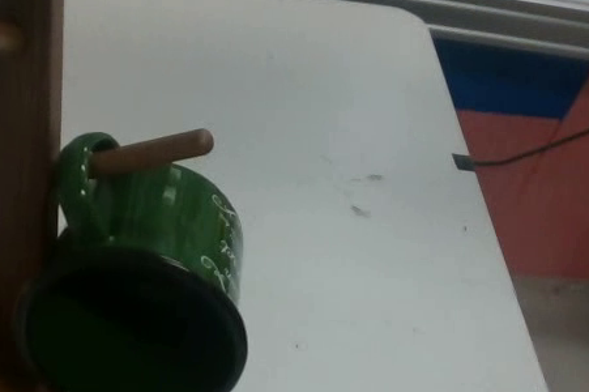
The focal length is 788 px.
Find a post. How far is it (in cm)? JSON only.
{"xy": [21, 162], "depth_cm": 27.5}
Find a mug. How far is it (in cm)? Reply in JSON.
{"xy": [146, 318], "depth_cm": 33.7}
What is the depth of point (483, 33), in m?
0.909
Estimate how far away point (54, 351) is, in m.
0.330
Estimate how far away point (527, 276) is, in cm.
135.1
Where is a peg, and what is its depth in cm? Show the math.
Location: (157, 150)
Opposite edges: (90, 168), (213, 140)
Size in the image = √((213 − 90)² + (168 − 140)²) = 126 px
Actual size ≈ 4.8 cm
Distance from the camera = focal length × actual size ÷ size in the image = 788 × 4.8 ÷ 126 = 30.0 cm
